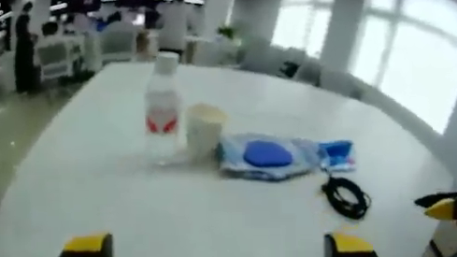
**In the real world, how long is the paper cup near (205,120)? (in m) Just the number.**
0.089

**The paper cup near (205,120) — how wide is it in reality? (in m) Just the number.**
0.055

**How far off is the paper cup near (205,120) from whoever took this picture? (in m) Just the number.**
0.302

